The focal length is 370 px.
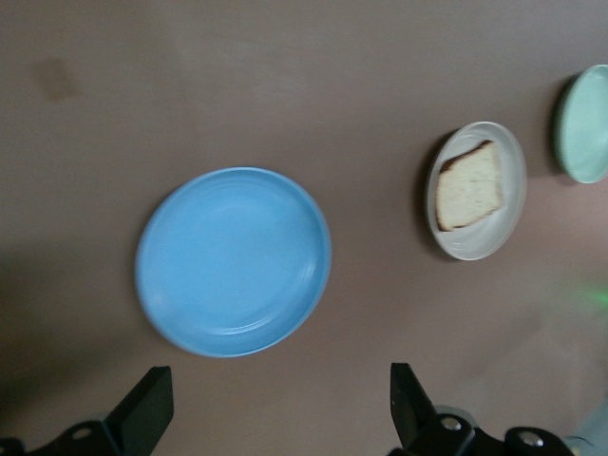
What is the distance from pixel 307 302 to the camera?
430 millimetres

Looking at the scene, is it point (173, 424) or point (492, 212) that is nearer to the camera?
point (173, 424)

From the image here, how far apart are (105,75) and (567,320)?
0.89m

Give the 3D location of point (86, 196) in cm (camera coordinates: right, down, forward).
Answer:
(-19.5, -3.2, 32.3)

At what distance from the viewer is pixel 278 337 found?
417 mm

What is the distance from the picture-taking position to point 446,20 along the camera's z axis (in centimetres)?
47.5

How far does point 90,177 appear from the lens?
1.057 feet

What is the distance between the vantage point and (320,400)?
1.595ft

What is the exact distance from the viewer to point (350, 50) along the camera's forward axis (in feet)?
1.37

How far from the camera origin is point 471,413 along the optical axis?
65.3 cm

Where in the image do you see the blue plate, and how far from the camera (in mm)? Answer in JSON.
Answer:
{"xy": [233, 261], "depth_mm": 390}

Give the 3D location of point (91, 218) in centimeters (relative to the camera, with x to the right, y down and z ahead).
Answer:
(-19.3, -1.2, 32.8)

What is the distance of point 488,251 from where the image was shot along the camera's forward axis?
559 millimetres

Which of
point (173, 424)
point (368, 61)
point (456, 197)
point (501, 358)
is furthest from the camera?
point (501, 358)

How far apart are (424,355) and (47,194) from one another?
526 mm

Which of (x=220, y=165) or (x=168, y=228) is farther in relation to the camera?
(x=220, y=165)

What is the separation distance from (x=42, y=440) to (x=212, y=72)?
38.0 cm

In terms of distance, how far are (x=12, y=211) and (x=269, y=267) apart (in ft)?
0.77

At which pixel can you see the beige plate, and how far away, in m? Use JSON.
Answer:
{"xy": [494, 233], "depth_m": 0.569}
